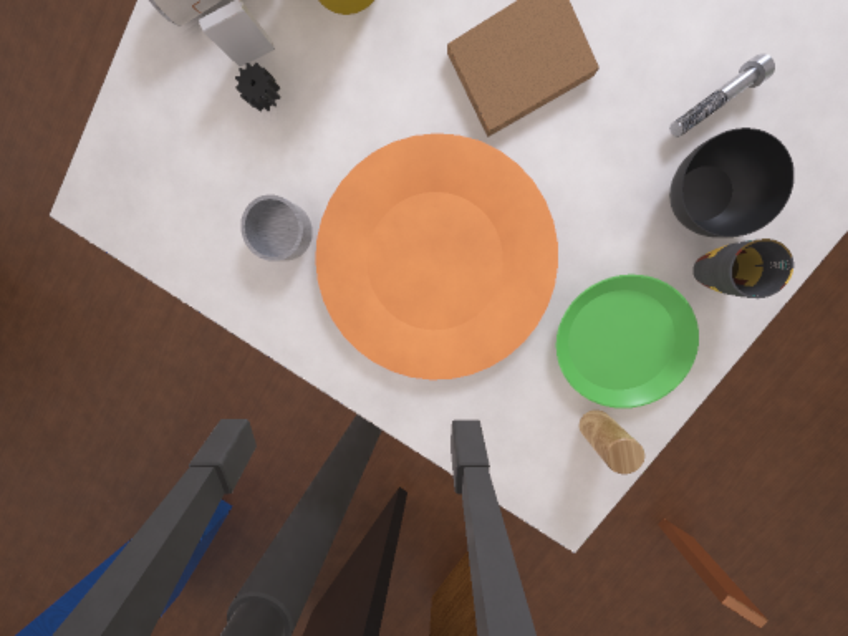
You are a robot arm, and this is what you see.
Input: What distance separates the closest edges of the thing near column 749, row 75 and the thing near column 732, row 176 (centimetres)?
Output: Around 2.0 centimetres.
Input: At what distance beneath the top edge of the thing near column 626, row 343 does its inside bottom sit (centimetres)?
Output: Around 1.1 centimetres.
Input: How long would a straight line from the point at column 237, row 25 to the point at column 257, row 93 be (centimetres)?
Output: Around 5.3 centimetres.
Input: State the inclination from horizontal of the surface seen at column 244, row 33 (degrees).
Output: Around 90 degrees.
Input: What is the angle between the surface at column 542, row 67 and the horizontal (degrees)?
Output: Around 0 degrees.
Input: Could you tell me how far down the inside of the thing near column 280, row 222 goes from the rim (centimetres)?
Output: Around 2.3 centimetres.
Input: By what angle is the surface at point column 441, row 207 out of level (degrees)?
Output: Around 0 degrees.
